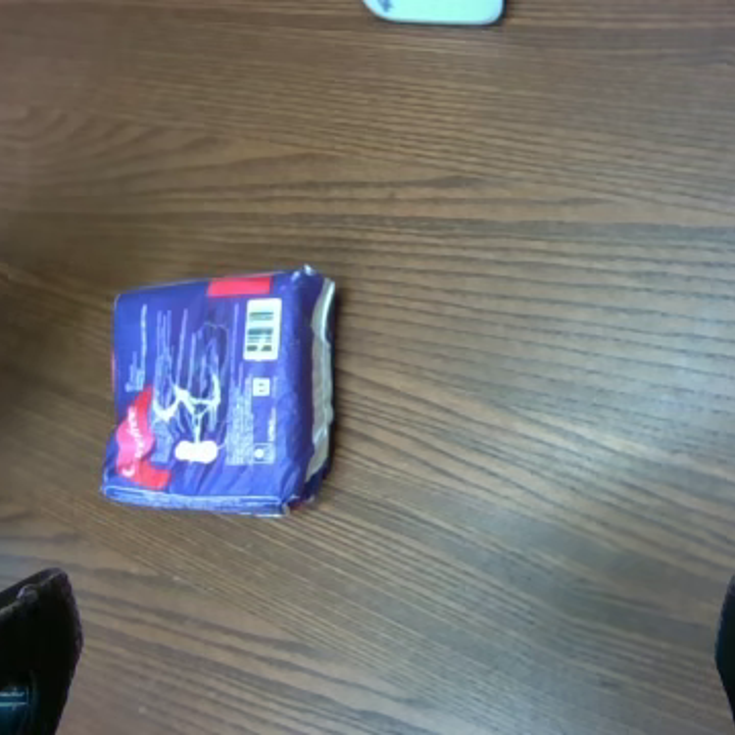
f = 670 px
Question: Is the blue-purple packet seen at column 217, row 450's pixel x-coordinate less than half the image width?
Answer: yes

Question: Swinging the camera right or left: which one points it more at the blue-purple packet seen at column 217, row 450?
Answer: left

